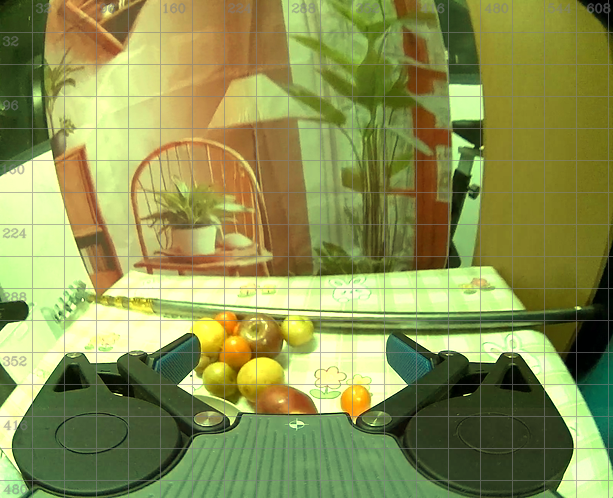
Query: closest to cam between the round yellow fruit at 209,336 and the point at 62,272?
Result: round yellow fruit at 209,336
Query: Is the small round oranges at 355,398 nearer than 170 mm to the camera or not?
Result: No.
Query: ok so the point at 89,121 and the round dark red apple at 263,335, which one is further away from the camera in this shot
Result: point at 89,121
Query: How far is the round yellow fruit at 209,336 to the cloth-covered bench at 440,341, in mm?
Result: 337
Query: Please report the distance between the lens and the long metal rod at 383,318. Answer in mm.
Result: 405
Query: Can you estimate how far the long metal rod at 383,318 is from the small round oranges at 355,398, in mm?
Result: 156
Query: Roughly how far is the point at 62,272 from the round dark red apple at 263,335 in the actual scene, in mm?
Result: 1373
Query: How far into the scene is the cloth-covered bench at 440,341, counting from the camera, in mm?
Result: 371
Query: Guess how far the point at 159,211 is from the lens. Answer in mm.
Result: 759
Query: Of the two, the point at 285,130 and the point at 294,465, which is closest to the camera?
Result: point at 294,465
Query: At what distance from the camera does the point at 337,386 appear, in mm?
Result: 337
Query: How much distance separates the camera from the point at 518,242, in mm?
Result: 440
